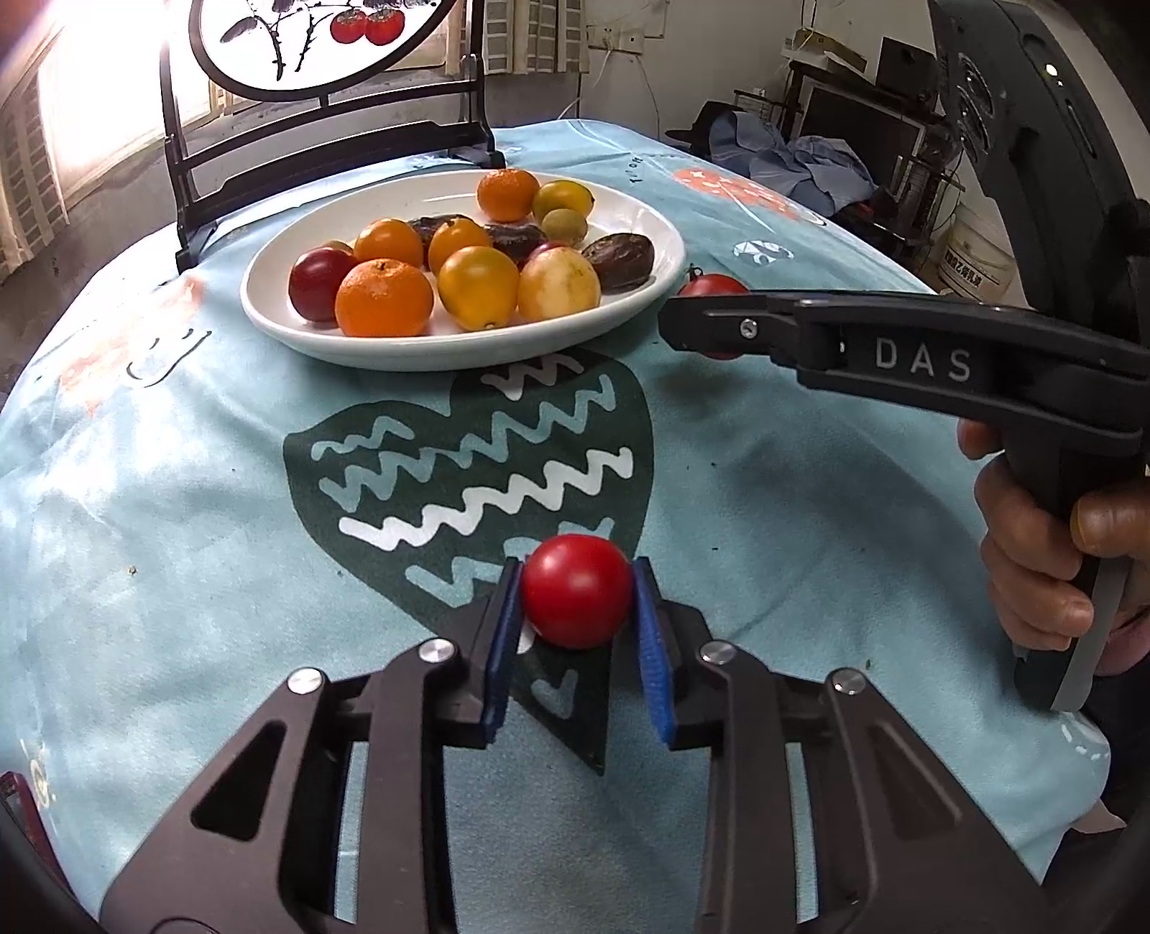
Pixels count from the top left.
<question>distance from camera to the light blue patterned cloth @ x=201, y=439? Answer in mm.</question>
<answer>149 millimetres</answer>
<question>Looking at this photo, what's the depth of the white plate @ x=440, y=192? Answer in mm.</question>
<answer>296 millimetres</answer>
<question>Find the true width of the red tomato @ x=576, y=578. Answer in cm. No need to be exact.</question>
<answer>3 centimetres</answer>
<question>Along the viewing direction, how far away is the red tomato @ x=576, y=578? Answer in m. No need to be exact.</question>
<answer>0.11 metres</answer>
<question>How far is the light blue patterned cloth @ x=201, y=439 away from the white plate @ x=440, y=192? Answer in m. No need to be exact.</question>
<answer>0.26 metres</answer>
